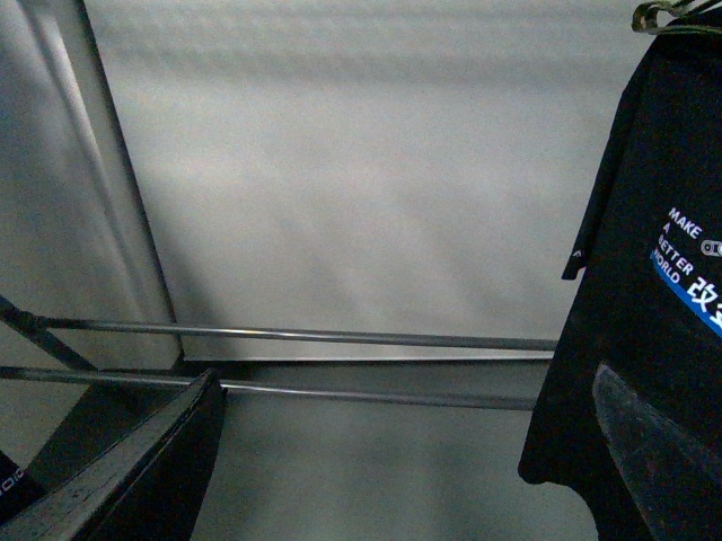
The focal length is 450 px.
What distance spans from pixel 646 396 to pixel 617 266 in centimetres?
56.7

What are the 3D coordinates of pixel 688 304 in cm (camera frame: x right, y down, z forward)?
(36.1, 3.2, 49.1)

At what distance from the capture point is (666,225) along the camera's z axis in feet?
1.685

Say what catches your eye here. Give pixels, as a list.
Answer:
- black T-shirt (643, 327)
- small shiny coat hanger (677, 15)

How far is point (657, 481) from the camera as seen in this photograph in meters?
0.081

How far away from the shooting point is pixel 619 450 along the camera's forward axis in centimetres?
9.0

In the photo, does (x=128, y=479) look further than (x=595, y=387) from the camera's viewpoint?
No

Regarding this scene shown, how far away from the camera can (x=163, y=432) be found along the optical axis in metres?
0.077

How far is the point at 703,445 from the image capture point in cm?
7.2

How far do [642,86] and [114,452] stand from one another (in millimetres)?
624

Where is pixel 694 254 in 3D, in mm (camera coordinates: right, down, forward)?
(361, -24, 483)

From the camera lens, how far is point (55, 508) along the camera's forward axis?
0.201ft

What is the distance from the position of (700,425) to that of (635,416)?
1.1 centimetres

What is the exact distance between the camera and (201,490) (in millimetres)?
88

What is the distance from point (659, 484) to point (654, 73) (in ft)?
1.868

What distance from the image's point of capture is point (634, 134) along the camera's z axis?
0.526 m
